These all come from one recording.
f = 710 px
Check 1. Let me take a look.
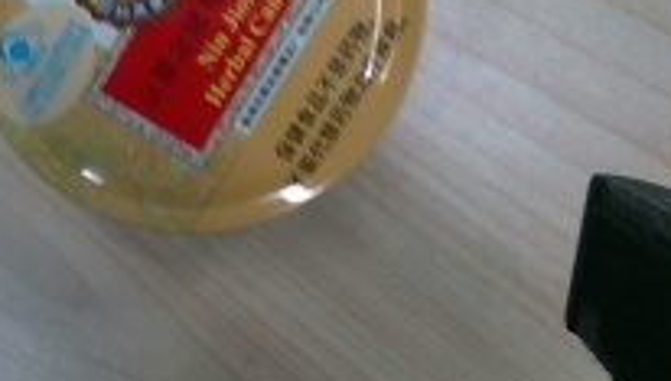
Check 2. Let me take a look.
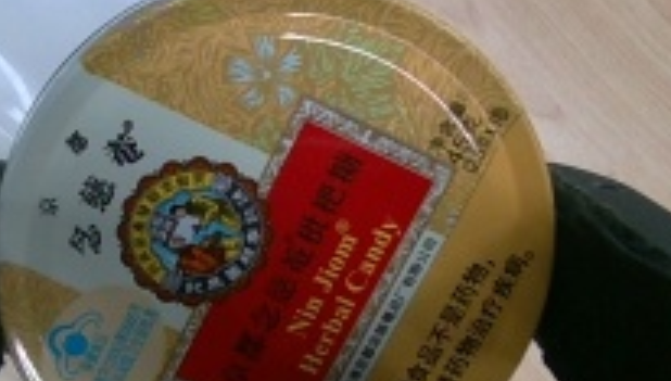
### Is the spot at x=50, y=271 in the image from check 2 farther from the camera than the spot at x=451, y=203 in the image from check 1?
No

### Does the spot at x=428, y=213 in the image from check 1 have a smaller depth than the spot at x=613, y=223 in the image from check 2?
No

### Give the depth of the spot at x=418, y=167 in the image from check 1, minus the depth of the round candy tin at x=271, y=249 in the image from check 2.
6.5 centimetres

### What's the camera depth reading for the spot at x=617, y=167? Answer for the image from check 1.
14.9 centimetres

